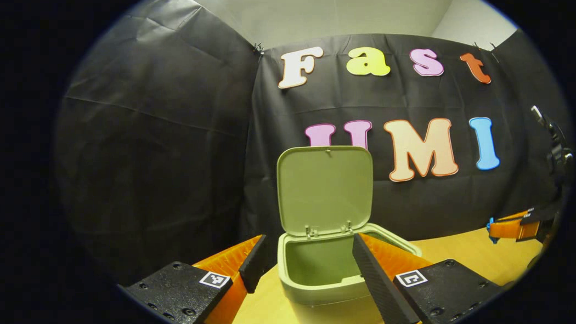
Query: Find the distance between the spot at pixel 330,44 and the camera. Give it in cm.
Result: I'd say 78 centimeters.
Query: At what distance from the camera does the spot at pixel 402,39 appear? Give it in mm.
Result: Depth: 579 millimeters.
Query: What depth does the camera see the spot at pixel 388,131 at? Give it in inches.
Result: I'd say 25 inches.
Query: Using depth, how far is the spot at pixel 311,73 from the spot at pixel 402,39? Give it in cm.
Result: approx 62 centimeters
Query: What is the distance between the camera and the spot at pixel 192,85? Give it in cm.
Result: About 52 centimeters from the camera.
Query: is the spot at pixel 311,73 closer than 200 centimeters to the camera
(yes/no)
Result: yes
